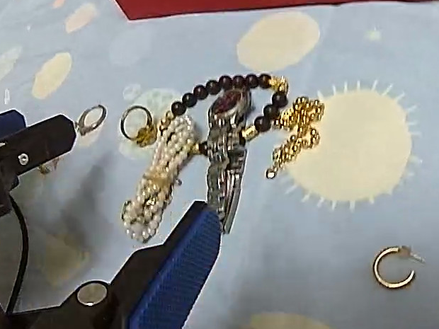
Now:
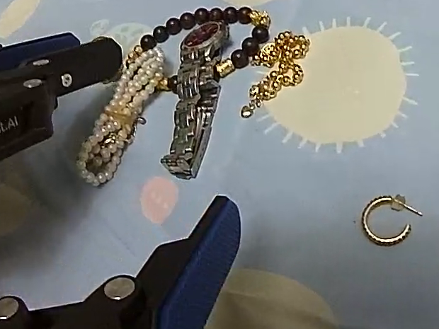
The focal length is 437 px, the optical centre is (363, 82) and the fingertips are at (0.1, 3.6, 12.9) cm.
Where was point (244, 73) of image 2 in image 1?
[267, 137]
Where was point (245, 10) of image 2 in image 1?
[264, 76]
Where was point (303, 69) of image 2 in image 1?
[319, 132]
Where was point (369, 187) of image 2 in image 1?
[378, 239]
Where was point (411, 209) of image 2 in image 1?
[416, 257]
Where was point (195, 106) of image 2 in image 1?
[225, 169]
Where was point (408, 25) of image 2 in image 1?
[413, 85]
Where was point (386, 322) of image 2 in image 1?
out of view
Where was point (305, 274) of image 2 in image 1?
[323, 313]
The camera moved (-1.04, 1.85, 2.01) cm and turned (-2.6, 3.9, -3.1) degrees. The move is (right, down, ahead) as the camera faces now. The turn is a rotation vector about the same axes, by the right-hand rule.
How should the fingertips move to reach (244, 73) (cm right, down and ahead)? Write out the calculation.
Same point in image 1: (267, 137)
Lens distortion: small
Corrected for the turn = (267, 137) rotated by (2.6, -3.9, 3.1) degrees = (233, 112)
Parallax in y = 112 - 73 = 39 px
Pixels from centre = 112 - 82 = 30 px
Depth = (focal length * move down - pixels from centre * move ahead) / parallax = (437 * 1.85 - 30 * 2.01) / 39 = (808.45 - 60.3) / 39 = 748.15 / 39 = 19.2 cm
Right of the camera ≈ -5.4 cm
Down from the camera ≈ -0.4 cm
From the fingertips = (right, down, depth) - fingertips = (-5.4, -0.4, 19.2) - (0.1, 3.6, 12.9) = (-5.5, -4.0, 6.3) cm
Would the fingertips close on that exact spot? no
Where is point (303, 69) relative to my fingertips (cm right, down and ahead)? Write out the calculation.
Same point in image 1: (319, 132)
Lens distortion: small
Corrected for the turn = (319, 132) rotated by (2.6, -3.9, 3.1) degrees = (287, 109)
Parallax in y = 109 - 69 = 40 px
Pixels from centre = 109 - 82 = 27 px
Depth = (focal length * move down - pixels from centre * move ahead) / parallax = (437 * 1.85 - 27 * 2.01) / 40 = (808.45 - 54.27) / 40 = 754.18 / 40 = 18.9 cm
Right of the camera = (x - centre x) * depth / focal length = (303 - 363) * 18.9 / 437 = -2.6 cm
Down from the camera = (y - centre y) * depth / focal length = (69 - 82) * 18.9 / 437 = -0.6 cm
From the fingertips = (right, down, depth) - fingertips = (-2.6, -0.6, 18.9) - (0.1, 3.6, 12.9) = (-2.7, -4.2, 6.0) cm
Would the fingertips close on that exact spot? no
